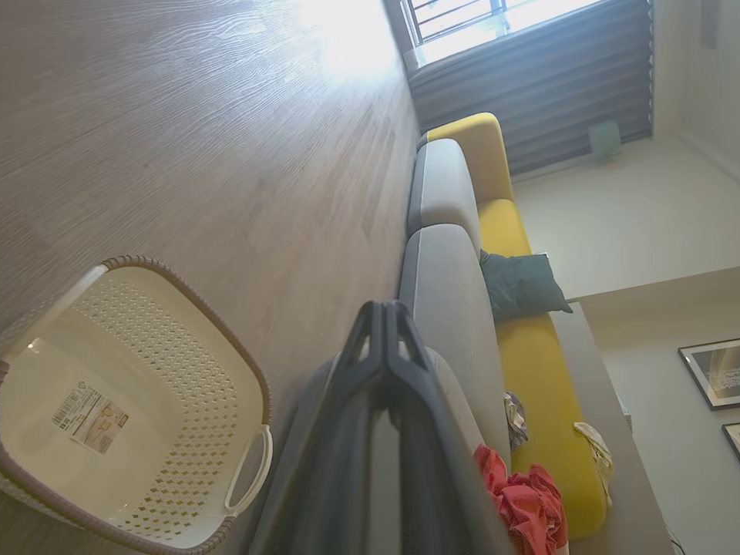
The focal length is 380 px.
[request] From this vantage point, how far off is pixel (x=193, y=443)?
[reply] 0.53 metres
[request] What's the distance to pixel (x=420, y=94) from the camera position?
[reply] 3.20 metres
[request] What is the distance between pixel (x=420, y=94) and pixel (x=721, y=203), measured point to point?
[reply] 2.38 metres
[request] Estimate the camera's range to pixel (x=389, y=91).
[reply] 2.35 metres
[request] Depth to pixel (x=721, y=203), please.
[reply] 2.23 metres
[request] How much distance lies between pixel (x=166, y=215) and pixel (x=701, y=432), point to point?
[reply] 2.33 metres
